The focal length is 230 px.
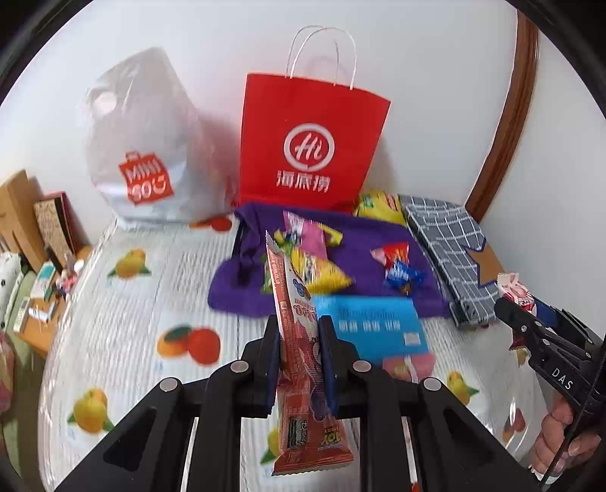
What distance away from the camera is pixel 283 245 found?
1.030 ft

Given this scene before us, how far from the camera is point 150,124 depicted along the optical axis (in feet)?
0.748

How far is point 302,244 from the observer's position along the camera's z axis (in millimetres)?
327

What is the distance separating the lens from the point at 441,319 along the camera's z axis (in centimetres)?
34.2

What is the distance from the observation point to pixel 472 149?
0.474 meters

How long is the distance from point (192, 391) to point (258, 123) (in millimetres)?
363

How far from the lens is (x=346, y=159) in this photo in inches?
14.55

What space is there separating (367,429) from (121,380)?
0.945 ft

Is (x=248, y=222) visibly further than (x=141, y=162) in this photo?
Yes

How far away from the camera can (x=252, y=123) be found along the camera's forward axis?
12.32 inches

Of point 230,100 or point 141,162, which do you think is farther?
point 230,100

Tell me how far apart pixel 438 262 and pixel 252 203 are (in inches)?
14.36

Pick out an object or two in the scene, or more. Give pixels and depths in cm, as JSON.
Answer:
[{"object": "upright red stick pack", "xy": [299, 341], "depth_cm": 9.9}]

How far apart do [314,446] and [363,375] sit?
4.0 centimetres

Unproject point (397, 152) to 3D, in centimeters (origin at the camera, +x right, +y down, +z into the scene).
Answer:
(24.4, -27.2, 48.8)

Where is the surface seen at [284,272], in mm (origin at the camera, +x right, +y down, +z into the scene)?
(-7, 5, 121)

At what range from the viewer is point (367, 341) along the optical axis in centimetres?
23.1

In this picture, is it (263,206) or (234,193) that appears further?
(234,193)
